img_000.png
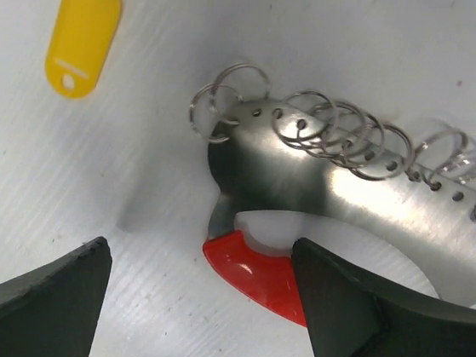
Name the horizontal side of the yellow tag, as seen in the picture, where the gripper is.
Right

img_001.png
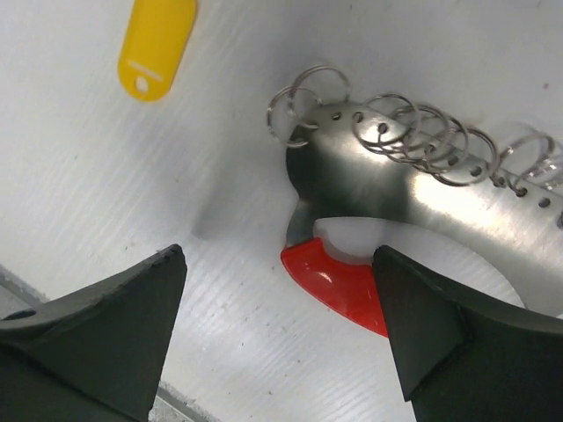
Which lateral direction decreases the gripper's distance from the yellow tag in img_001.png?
Left

